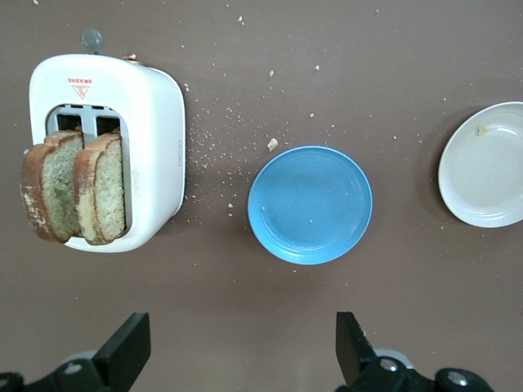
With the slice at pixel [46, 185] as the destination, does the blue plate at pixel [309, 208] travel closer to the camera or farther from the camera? closer
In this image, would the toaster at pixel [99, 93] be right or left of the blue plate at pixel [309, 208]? left
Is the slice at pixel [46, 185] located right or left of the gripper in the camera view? left
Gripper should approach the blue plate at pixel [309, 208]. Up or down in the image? up
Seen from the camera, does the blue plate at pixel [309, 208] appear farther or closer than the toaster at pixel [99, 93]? farther
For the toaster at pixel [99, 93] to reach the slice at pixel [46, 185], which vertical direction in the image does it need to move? down
